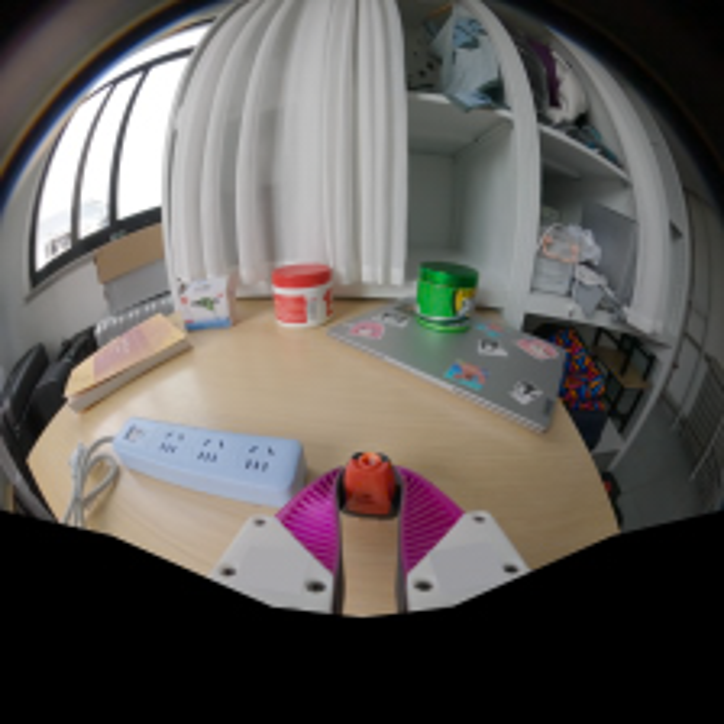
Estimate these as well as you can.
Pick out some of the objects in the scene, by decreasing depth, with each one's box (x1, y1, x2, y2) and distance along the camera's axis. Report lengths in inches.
colorful bag: [549, 326, 608, 410], 23.3 in
white plastic bag: [566, 226, 601, 265], 17.9 in
small white box: [178, 272, 239, 330], 16.9 in
white jar with red lid: [272, 265, 333, 330], 16.1 in
green jar: [417, 262, 478, 333], 14.5 in
gray laptop: [330, 301, 566, 433], 12.6 in
white power strip: [113, 417, 307, 507], 6.9 in

